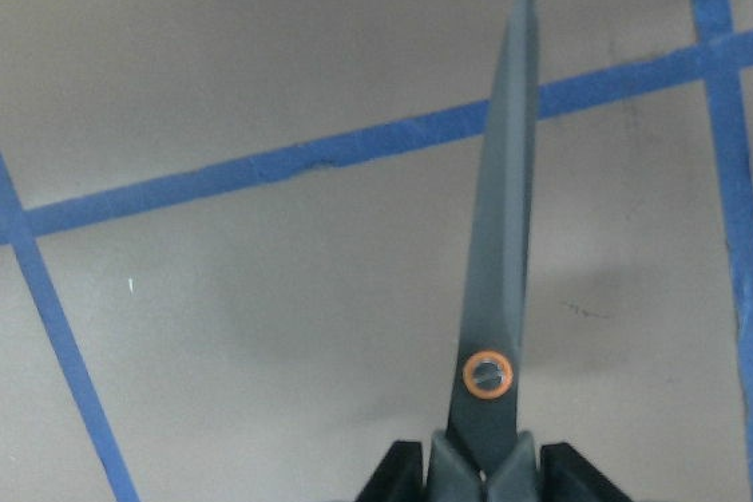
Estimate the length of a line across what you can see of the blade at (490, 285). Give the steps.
Actual span ≈ 11.1 cm
Edge pixels: (479, 468), (508, 21)
Apparent span = √((508 - 479)² + (468 - 21)²) = 448 px
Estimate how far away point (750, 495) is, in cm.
22.3
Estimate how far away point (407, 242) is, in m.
0.213
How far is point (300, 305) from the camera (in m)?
0.223
